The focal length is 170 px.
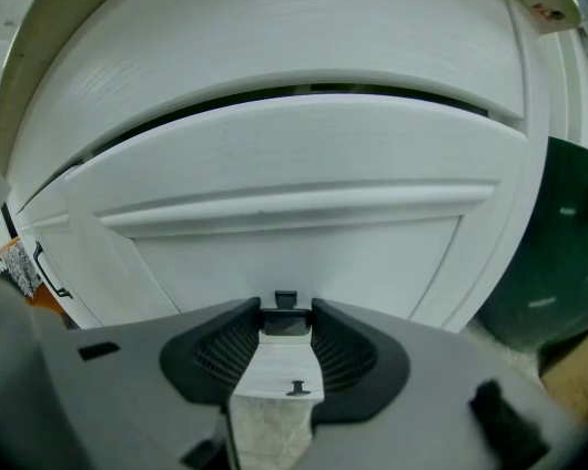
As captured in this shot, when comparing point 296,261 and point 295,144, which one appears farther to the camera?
point 296,261

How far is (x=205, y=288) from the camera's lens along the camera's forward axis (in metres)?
0.11

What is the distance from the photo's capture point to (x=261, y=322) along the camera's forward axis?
0.11 metres

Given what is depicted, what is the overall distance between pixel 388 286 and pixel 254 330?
0.322 feet

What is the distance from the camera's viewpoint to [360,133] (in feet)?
0.20

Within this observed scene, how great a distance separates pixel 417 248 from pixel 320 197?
0.08 meters

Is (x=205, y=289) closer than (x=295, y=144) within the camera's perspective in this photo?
No

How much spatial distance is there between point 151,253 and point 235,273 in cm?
6.8

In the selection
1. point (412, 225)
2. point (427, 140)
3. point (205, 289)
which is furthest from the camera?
point (205, 289)

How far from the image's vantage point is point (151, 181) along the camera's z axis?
7.4 centimetres

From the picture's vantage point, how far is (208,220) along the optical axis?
84 mm

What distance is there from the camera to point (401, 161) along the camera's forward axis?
0.07 m

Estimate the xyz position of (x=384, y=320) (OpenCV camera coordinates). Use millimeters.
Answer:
(46, 44, 76)

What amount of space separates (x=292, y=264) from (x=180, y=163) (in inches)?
3.33

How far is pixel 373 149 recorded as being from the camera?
0.07m

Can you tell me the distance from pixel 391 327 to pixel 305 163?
0.09 m

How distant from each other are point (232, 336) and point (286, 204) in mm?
76

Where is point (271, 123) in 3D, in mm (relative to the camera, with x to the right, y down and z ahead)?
(-9, -47, 61)

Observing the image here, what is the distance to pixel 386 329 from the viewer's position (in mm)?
68

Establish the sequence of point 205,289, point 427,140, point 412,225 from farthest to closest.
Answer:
point 205,289 > point 412,225 > point 427,140

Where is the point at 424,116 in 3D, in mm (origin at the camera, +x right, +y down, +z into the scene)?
(61, -52, 55)

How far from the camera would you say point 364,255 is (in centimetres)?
10.0

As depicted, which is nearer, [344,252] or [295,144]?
[295,144]
